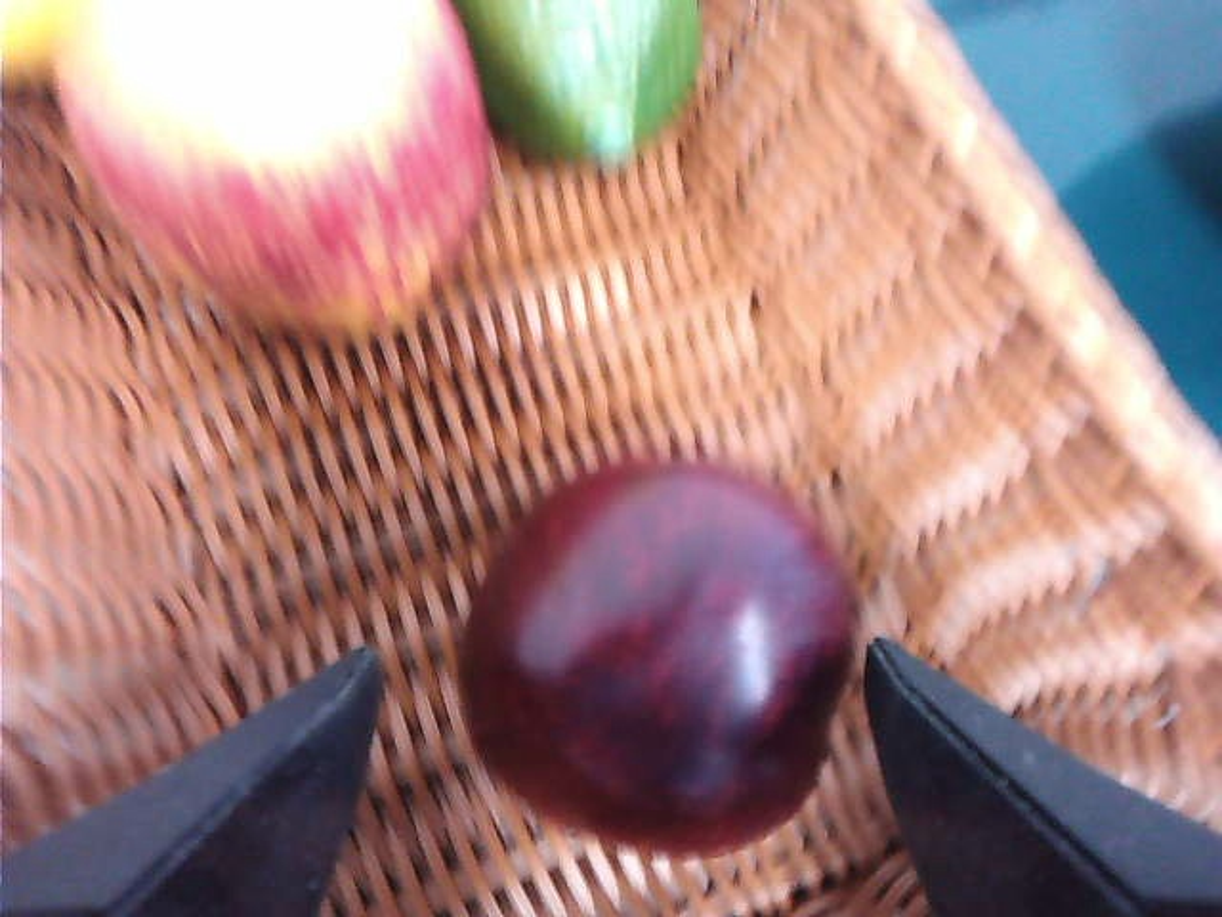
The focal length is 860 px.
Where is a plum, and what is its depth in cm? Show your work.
Location: (657, 650)
Edges: (600, 835), (714, 466)
Size in pixels = √((714 − 600)² + (835 − 466)²) = 386 px
Physical size ≈ 5.6 cm
Depth = focal length × physical size / size in pixels = 860 × 5.6 / 386 = 12.5 cm
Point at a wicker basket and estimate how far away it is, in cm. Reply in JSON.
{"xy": [991, 442], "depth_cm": 15.6}
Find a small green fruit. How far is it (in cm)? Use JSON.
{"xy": [585, 67], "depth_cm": 16.7}
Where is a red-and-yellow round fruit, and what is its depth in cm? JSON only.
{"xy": [279, 153], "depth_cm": 13.6}
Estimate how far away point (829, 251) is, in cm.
17.9
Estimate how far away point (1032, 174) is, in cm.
22.4
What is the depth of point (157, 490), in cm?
17.4
